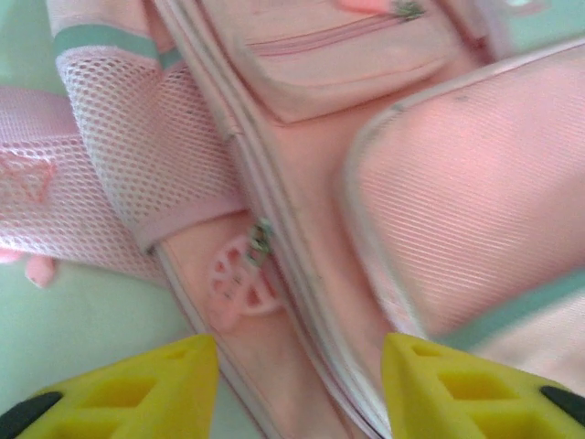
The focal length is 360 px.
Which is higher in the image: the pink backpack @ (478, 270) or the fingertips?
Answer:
The pink backpack @ (478, 270).
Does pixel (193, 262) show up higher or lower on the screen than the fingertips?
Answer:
Higher.
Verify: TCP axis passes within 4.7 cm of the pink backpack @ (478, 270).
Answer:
No.
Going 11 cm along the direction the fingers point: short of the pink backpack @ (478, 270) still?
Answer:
No.
